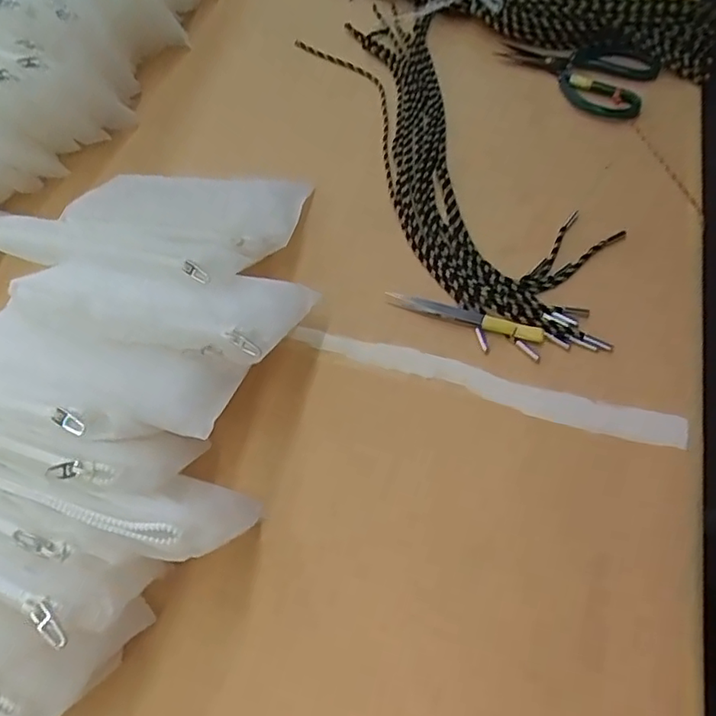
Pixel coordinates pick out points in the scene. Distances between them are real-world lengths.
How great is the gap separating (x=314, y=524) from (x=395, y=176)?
0.365m

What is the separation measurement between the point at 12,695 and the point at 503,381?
38.6 cm

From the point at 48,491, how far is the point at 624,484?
0.394 metres

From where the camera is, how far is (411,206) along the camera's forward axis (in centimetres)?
58.7

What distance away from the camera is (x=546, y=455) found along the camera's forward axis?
45.4 cm

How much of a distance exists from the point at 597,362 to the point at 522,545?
166 millimetres

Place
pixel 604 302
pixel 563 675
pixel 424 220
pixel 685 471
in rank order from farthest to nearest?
pixel 424 220, pixel 604 302, pixel 685 471, pixel 563 675

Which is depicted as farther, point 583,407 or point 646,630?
point 583,407

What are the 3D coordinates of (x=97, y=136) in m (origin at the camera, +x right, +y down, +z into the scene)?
(-0.290, -0.247, 0.648)

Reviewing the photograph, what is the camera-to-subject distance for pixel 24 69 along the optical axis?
21.50 inches

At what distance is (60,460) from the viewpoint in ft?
1.178

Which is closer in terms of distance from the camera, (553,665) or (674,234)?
(553,665)

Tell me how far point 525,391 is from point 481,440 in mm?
57

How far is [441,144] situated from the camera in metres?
0.632

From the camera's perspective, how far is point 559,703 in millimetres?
372

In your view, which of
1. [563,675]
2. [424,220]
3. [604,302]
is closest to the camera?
[563,675]

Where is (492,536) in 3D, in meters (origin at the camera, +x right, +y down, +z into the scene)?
(0.100, 0.133, 0.433)

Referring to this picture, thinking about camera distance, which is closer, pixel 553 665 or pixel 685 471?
pixel 553 665

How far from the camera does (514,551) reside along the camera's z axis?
42.6 cm

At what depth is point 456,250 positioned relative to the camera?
555mm

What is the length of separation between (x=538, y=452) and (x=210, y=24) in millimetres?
734

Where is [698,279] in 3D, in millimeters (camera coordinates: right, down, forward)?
(298, -68, 509)

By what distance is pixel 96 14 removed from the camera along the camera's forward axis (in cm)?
62.8
